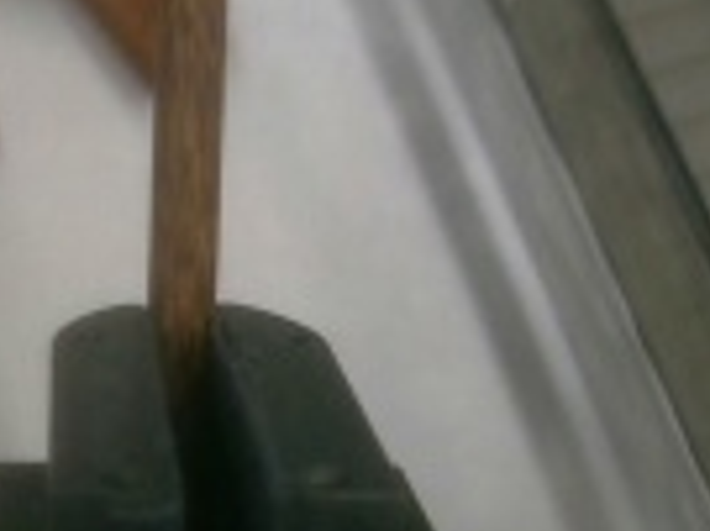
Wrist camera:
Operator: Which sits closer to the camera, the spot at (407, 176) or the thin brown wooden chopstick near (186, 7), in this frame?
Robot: That's the thin brown wooden chopstick near (186, 7).
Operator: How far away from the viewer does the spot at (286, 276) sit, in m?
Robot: Maybe 0.197 m.
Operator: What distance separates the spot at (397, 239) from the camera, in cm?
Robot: 20.4 cm or so.
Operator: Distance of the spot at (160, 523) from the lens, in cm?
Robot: Roughly 6.7 cm.
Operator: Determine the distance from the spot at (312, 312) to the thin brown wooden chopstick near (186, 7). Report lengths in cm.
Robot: Best guess: 11.5 cm.
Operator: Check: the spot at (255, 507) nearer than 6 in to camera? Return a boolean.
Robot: True
